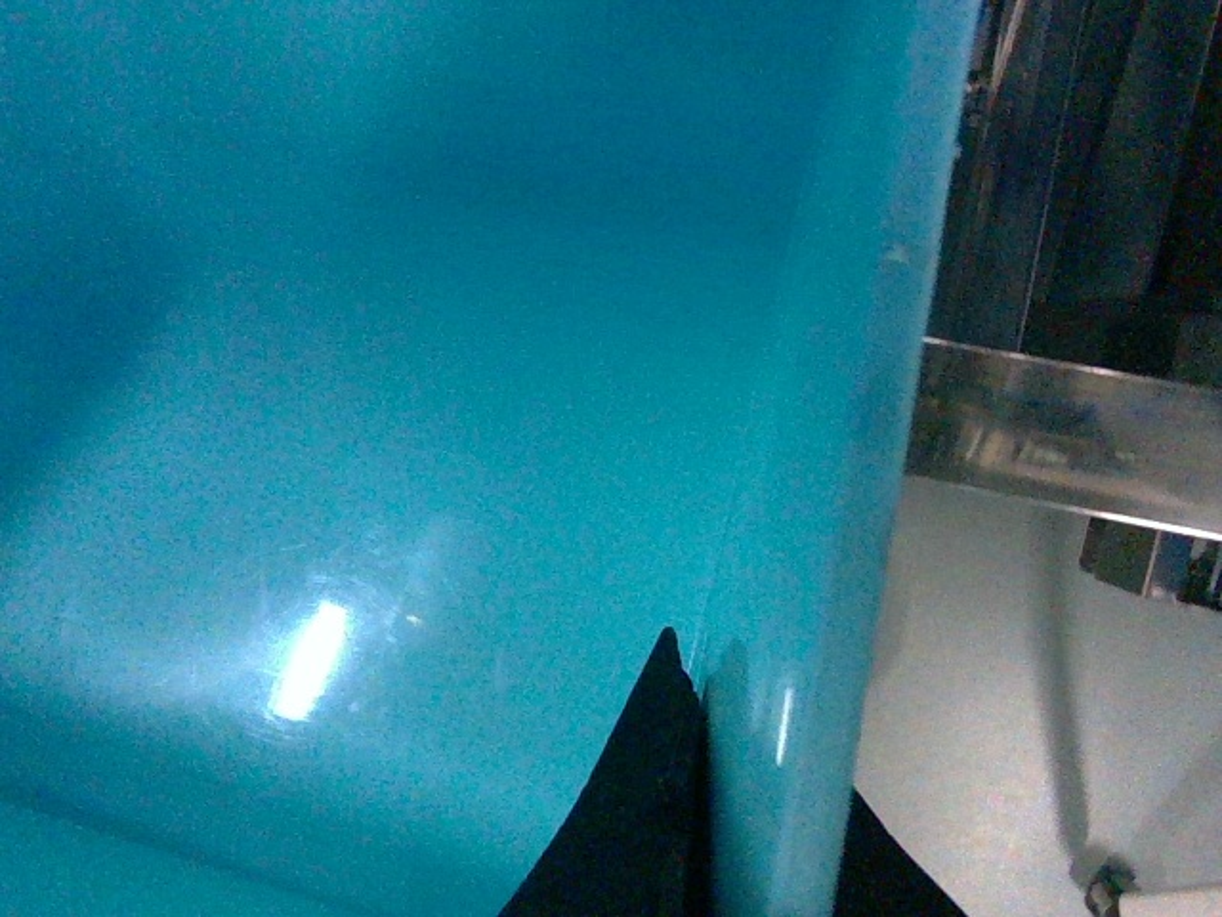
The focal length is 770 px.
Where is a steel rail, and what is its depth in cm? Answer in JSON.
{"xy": [1072, 442], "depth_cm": 20.4}
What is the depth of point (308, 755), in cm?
16.9
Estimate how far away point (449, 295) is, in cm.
17.1
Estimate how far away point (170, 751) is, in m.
0.18
